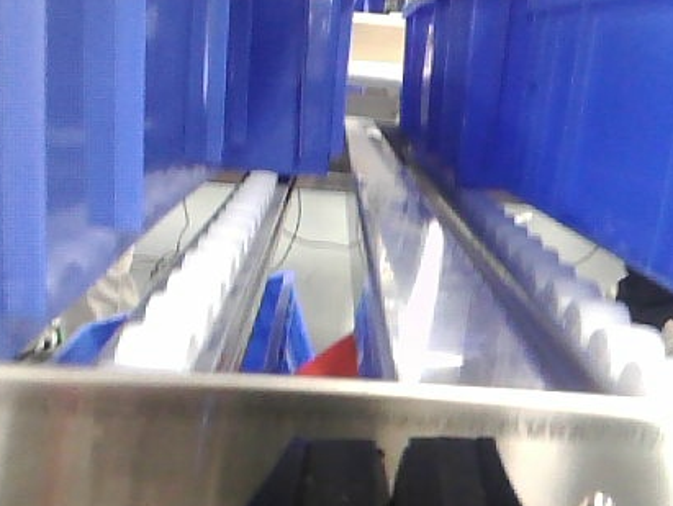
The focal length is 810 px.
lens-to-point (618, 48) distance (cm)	43.9
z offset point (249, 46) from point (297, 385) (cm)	45.6
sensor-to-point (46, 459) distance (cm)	19.4
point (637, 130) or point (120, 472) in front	point (120, 472)
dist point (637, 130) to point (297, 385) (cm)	27.9
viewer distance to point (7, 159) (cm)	21.5
